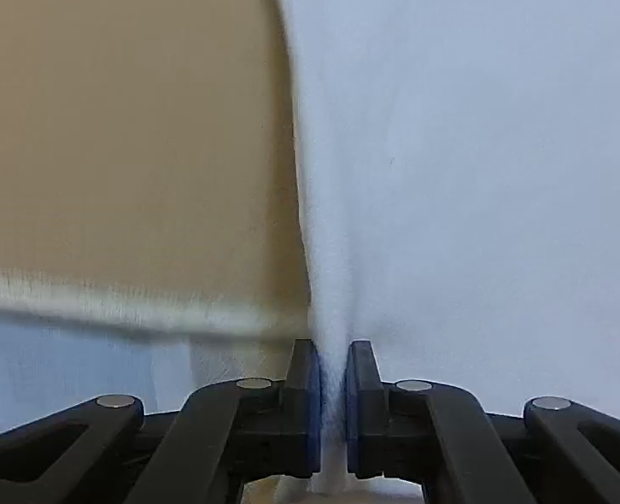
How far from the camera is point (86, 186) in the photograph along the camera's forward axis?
0.26m

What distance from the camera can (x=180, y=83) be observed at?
0.969 feet

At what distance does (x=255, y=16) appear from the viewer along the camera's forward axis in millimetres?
320

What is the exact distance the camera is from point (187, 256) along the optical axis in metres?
0.25

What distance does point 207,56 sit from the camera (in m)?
0.30

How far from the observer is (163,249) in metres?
0.25

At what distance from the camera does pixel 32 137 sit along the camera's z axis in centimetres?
27.3

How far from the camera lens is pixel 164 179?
267mm

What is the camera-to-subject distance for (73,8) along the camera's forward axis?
1.033 ft

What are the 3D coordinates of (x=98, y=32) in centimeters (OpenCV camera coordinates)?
(-11.1, -11.3, 30.8)
